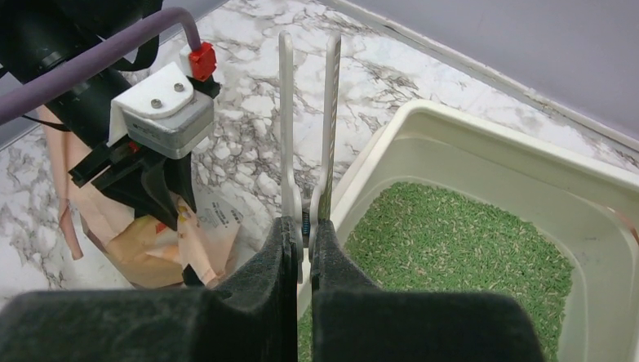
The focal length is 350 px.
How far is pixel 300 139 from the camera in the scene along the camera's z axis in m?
0.514

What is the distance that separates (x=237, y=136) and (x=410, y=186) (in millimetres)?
262

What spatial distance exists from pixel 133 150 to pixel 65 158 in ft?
0.486

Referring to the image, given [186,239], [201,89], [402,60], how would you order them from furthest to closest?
[402,60] → [186,239] → [201,89]

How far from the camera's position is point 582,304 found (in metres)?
0.346

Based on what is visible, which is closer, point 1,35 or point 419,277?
point 1,35

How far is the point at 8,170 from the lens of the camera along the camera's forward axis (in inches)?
21.51

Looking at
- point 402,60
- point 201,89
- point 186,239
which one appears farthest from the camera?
point 402,60

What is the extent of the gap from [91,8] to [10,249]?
16.35 inches

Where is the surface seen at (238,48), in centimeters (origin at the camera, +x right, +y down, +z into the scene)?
(-14.5, -23.7, 63.3)

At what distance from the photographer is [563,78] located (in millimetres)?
481

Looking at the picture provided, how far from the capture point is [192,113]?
0.209 metres

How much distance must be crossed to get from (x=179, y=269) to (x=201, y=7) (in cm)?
60.5

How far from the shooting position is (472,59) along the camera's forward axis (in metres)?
0.561

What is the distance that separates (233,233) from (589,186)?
0.341 meters

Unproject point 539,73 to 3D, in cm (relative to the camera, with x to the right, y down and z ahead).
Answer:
(31.7, -15.4, 50.3)

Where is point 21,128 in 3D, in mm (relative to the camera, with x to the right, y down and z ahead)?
(-507, -89, 599)

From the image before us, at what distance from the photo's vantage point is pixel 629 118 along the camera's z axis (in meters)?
0.454

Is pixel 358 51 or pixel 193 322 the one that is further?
pixel 358 51

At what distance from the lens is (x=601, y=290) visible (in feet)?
1.077

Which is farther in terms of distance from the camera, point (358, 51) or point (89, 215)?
point (358, 51)

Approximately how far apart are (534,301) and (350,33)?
0.492 meters

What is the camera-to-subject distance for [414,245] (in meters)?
0.397
